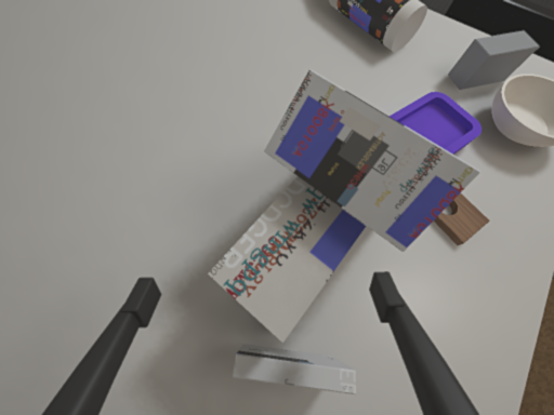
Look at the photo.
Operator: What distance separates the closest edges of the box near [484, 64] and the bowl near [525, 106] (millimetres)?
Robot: 23
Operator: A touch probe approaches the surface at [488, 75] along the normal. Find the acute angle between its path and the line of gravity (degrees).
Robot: 90
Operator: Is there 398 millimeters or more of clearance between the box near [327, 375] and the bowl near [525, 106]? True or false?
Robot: False.
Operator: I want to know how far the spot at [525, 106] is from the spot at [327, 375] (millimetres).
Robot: 369
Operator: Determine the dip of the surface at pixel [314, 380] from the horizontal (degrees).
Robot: 0
